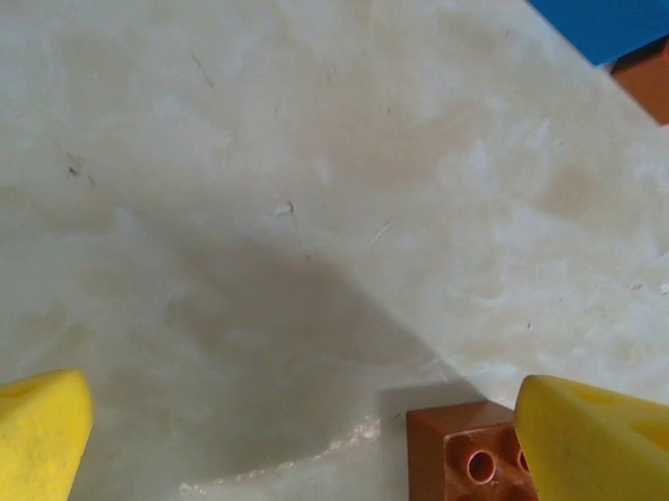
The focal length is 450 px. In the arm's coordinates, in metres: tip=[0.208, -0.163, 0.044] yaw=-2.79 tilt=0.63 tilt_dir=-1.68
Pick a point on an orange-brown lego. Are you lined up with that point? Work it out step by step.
Orange-brown lego: pixel (463, 450)
Spot straight below the gripper: (266, 366)
Offset right in the image ~ 0.050 m
Offset up in the image ~ -0.021 m
Image right, in the arm's axes = (cos(yaw), sin(yaw)) = (cos(-2.79), sin(-2.79)) = (-0.939, -0.344)
Image up, in the arm's axes = (-sin(yaw), cos(yaw)) = (0.344, -0.939)
Move = offset right * image right + offset up * image up = 0.050 * (-0.939, -0.344) + (-0.021) * (0.344, -0.939) = (-0.054, 0.003) m
Goal = tip + move = (0.208, -0.163) + (-0.054, 0.003) = (0.154, -0.160) m
Distance to move = sqrt((-0.054)**2 + 0.003**2) = 0.054 m
Lined up (within 0.02 m)? 0.054 >= 0.02, so no
